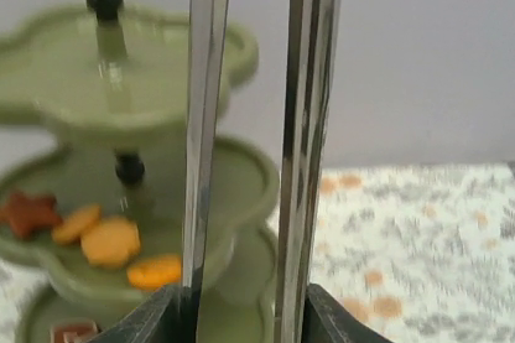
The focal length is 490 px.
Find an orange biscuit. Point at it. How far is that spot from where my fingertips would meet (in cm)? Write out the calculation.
Where the fingertips would meet: pixel (241, 296), depth ≈ 14.9 cm
Orange biscuit: pixel (84, 218), depth ≈ 36.4 cm
Ahead = object depth - fingertip depth = 36.4 - 14.9 = 21.5 cm
Right of the fingertips ≈ -11.9 cm
Down from the fingertips ≈ -3.0 cm
Total distance = √(ahead² + right² + down²) = √(21.5² + (-11.9)² + (-3.0)²) = 24.8 cm
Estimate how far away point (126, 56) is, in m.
0.331
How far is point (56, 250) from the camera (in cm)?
35.1
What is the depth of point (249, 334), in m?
0.460
